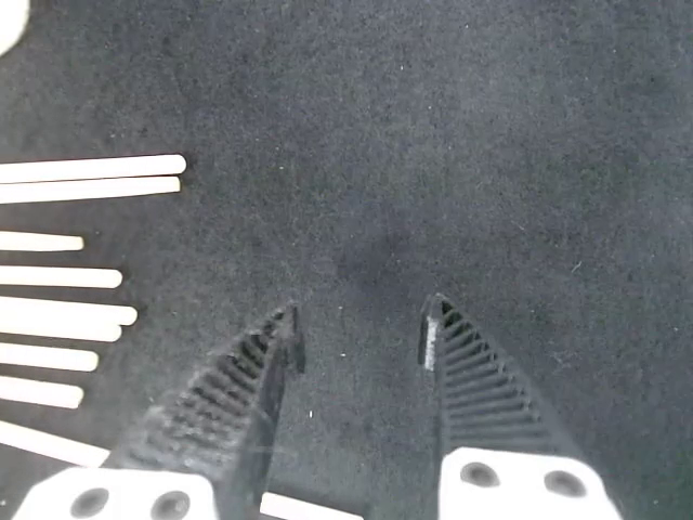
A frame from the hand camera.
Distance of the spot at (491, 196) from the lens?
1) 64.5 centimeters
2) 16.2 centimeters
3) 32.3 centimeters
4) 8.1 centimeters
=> 2) 16.2 centimeters
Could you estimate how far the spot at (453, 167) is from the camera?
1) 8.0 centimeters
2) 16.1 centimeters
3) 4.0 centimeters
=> 2) 16.1 centimeters
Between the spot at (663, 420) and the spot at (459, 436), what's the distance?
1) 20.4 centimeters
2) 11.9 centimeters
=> 2) 11.9 centimeters
